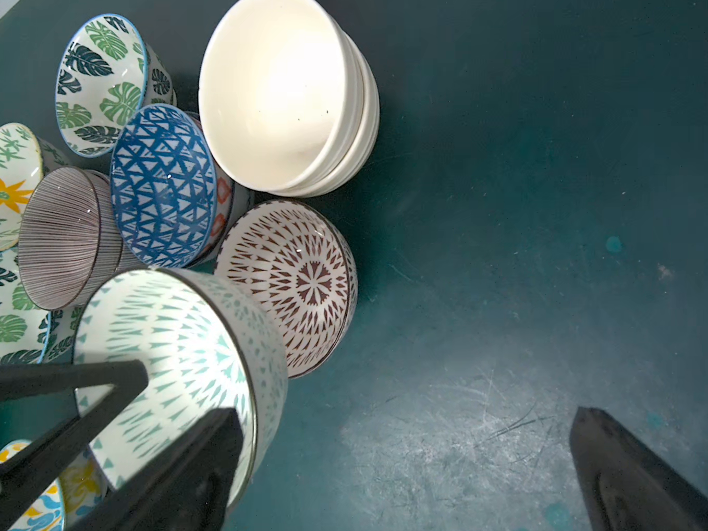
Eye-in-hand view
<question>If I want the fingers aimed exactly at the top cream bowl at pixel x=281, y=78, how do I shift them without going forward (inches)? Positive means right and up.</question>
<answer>[-3.5, 2.6]</answer>
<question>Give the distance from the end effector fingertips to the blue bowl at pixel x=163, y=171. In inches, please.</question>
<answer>12.4</answer>
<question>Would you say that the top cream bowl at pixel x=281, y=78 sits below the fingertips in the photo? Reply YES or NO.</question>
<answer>NO.</answer>
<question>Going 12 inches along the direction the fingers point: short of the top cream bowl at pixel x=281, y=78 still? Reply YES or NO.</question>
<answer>NO.</answer>
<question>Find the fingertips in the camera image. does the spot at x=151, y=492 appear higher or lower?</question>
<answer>Lower.</answer>
